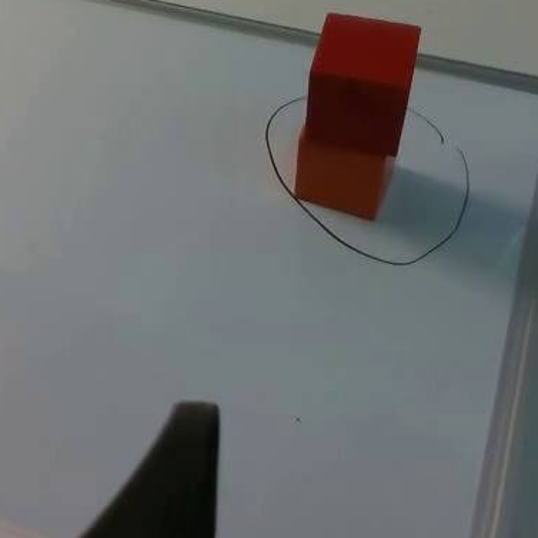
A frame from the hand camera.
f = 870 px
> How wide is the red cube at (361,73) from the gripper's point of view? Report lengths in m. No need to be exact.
0.05
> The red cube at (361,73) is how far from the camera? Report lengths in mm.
425
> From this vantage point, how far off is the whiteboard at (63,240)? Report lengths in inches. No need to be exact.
19
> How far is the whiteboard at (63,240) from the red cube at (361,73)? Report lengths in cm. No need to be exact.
19
